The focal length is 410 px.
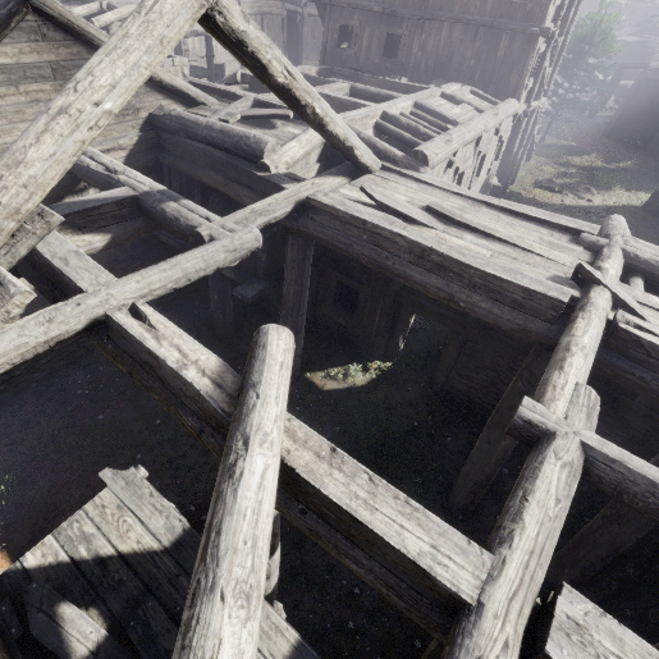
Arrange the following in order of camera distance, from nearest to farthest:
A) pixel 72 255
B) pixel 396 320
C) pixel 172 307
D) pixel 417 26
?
pixel 72 255 < pixel 396 320 < pixel 172 307 < pixel 417 26

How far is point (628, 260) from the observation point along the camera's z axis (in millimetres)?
6707

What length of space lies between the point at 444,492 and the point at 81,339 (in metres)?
9.64

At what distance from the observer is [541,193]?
79.0 ft

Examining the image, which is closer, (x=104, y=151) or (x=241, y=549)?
(x=241, y=549)

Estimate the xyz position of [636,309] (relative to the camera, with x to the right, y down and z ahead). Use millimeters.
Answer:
(4187, -308, 5824)

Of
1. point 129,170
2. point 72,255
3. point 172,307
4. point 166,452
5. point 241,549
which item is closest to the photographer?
point 241,549

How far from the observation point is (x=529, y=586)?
9.85ft

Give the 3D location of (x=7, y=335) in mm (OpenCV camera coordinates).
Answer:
(-3163, 54, 3867)

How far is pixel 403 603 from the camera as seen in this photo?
3.32 metres

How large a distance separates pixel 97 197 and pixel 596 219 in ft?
80.7

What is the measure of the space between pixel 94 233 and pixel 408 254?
5.00 m

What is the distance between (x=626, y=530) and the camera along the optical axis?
21.8 ft

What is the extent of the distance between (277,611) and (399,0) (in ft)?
68.0

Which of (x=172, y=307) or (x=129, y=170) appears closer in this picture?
(x=129, y=170)

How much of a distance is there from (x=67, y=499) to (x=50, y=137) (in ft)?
24.5

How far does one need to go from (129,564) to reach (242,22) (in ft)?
22.1

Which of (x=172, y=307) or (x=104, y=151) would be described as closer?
(x=104, y=151)

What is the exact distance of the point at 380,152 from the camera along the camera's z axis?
8.76 meters

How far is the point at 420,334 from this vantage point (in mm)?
13051

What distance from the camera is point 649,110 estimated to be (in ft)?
109

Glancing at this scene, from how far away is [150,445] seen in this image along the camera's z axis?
920 cm

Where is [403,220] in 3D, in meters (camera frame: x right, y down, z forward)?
(1.26, -1.89, 6.98)
